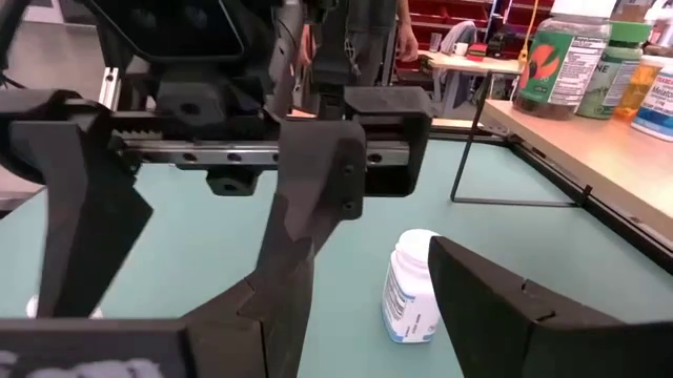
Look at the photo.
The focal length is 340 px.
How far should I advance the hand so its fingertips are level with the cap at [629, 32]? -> 0.270 m.
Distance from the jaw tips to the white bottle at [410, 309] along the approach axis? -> 0.107 m.
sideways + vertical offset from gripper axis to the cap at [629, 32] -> 0.275 m right, 0.086 m up.
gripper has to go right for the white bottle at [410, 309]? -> Yes.
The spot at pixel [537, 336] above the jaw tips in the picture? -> No.
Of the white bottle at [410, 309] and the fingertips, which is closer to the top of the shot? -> The fingertips.
